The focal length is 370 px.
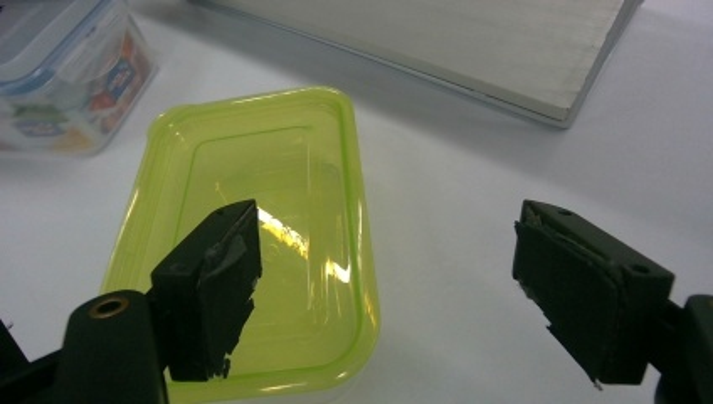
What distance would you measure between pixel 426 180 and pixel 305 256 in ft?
0.28

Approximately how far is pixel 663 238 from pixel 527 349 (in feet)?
0.31

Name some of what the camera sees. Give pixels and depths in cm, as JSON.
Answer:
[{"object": "yellow-green container", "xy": [278, 209], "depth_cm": 20.6}]

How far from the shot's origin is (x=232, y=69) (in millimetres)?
306

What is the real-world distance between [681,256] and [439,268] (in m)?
0.12

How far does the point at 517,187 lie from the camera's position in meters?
0.21

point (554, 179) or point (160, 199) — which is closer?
point (160, 199)

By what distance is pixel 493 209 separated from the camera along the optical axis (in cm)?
20.4

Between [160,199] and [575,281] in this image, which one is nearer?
[575,281]

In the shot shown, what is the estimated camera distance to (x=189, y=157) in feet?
0.62

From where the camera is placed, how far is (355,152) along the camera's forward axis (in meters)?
0.17

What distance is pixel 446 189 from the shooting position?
215mm

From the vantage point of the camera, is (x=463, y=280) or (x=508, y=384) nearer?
(x=508, y=384)

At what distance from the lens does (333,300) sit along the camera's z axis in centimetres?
18.2

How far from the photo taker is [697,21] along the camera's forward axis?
0.27m

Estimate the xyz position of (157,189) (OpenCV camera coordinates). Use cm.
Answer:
(-9.5, -0.6, 17.4)

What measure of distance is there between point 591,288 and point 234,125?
0.18m

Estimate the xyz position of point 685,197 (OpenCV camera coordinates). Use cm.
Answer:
(17.6, -0.2, 19.4)
